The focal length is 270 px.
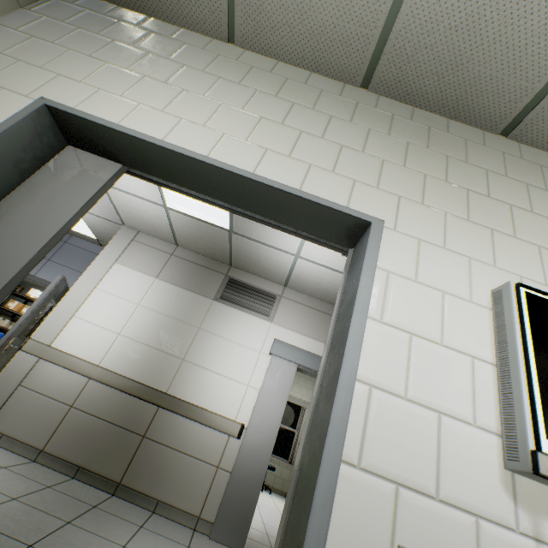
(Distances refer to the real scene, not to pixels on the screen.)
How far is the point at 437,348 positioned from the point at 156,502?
3694mm

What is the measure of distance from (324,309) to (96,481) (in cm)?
371

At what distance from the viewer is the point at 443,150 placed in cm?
171

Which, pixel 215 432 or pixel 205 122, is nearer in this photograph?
pixel 205 122

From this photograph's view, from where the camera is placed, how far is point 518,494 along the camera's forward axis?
86 cm

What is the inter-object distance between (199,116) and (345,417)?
5.34 ft

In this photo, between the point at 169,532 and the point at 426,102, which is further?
the point at 169,532

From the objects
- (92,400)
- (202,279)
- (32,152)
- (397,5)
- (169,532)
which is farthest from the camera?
(202,279)

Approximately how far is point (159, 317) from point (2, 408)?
80.4 inches

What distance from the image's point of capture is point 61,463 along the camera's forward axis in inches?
125

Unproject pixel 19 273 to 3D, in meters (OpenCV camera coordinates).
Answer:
(-1.13, 0.00, 1.21)

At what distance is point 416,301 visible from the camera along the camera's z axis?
1.15m

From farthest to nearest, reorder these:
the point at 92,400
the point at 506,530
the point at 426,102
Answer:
the point at 92,400, the point at 426,102, the point at 506,530

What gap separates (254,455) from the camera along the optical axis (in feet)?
11.2

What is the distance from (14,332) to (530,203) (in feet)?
18.0

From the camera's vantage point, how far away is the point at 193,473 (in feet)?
10.9

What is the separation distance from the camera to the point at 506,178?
65.4 inches

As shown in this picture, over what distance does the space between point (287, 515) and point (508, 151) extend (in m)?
2.39

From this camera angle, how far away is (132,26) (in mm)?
1907

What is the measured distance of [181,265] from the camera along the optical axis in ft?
15.2

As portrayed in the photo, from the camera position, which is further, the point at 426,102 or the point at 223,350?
the point at 223,350

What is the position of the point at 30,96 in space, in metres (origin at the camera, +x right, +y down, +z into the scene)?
(-1.27, -0.92, 1.42)

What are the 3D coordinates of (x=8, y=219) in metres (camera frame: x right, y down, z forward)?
(-1.28, -0.26, 1.32)
